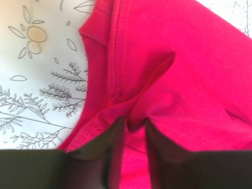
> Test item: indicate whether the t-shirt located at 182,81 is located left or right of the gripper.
Right.
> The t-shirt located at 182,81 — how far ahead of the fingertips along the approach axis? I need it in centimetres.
2.3 centimetres.
